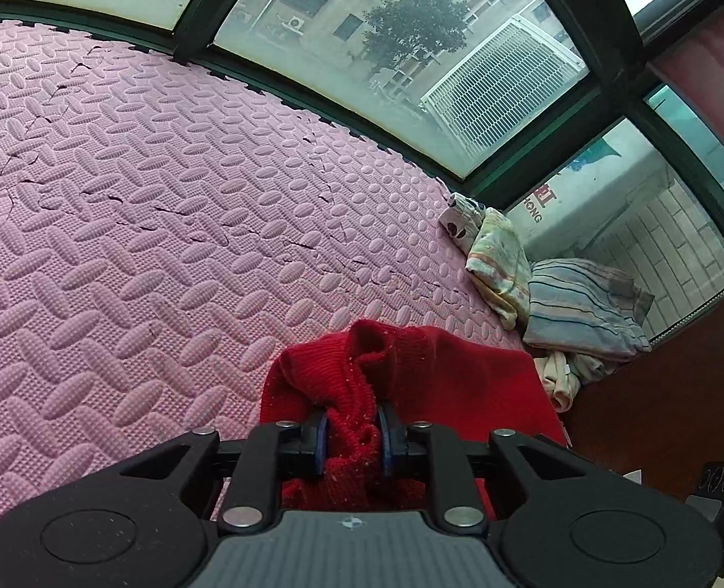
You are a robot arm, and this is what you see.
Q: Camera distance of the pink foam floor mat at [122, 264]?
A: 195 mm
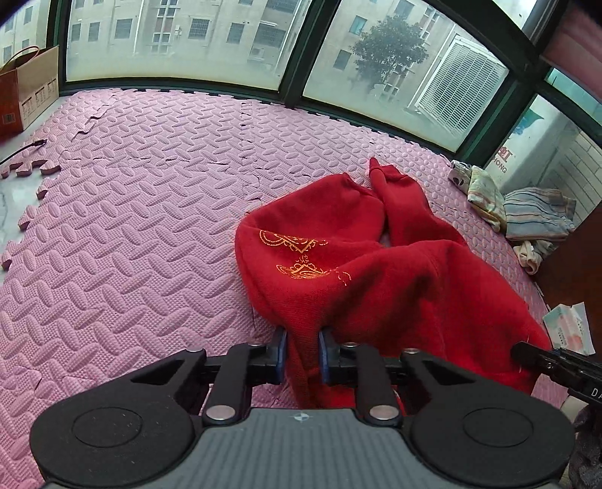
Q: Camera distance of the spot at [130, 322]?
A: 193 mm
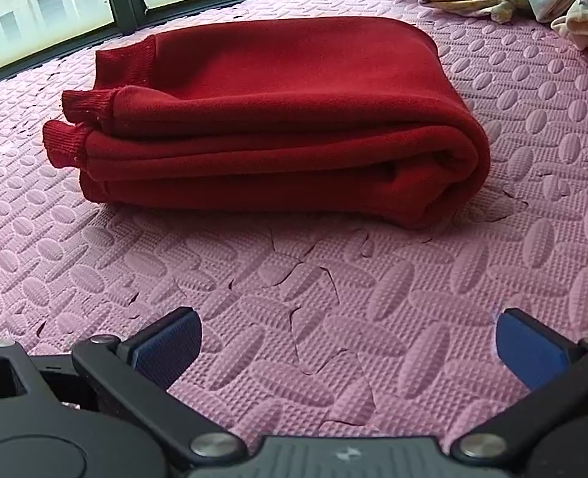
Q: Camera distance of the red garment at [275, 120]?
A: 217 mm
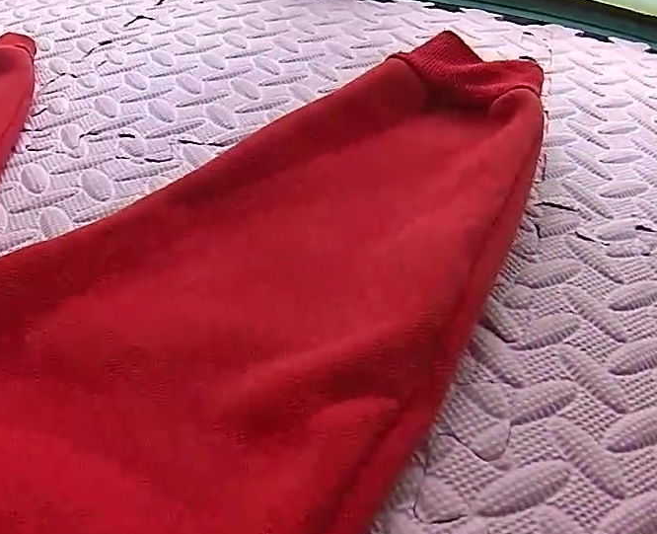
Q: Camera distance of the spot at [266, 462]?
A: 201 mm
